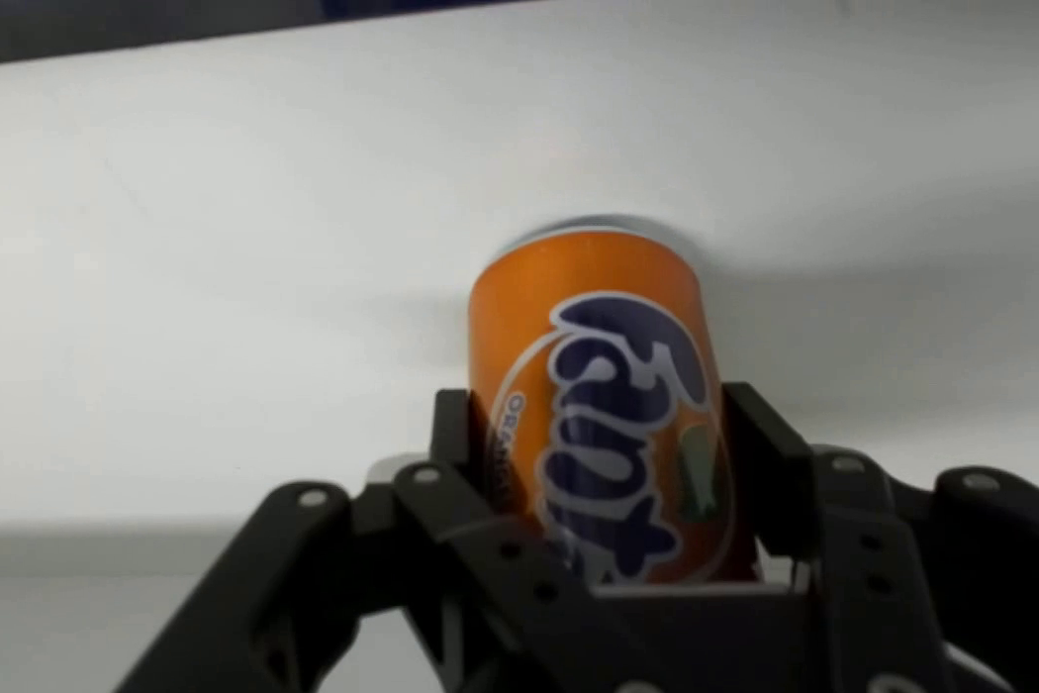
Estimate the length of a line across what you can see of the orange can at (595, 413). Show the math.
Physical size ≈ 4.9 cm
Edge pixels: (484, 433), (721, 391)
Apparent size = √((721 − 484)² + (433 − 391)²) = 241 px
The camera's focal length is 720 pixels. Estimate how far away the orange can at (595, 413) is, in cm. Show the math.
Distance = focal length × physical size ÷ apparent size = 720 × 4.9 ÷ 241 = 14.6 cm
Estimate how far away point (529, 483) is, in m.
0.13
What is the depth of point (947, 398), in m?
0.23
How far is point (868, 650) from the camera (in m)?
0.07
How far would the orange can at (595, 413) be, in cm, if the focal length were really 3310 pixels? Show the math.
Distance = focal length × physical size ÷ apparent size = 3310 × 4.9 ÷ 241 = 67.3 cm
